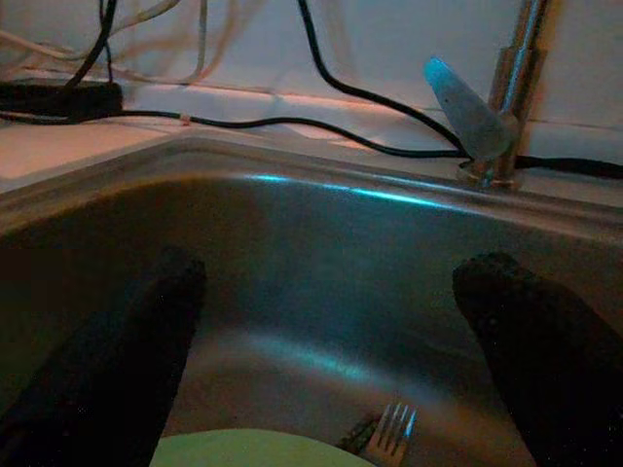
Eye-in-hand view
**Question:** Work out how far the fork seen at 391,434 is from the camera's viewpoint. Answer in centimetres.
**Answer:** 28.7cm.

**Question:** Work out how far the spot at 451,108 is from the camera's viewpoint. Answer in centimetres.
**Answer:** 24.0cm.

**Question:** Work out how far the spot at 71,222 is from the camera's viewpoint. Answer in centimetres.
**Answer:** 24.6cm.

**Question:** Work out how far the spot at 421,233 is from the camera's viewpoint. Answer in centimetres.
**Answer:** 26.3cm.

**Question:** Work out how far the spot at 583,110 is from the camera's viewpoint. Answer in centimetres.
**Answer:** 28.4cm.

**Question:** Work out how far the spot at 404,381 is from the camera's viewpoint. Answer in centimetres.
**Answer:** 30.9cm.

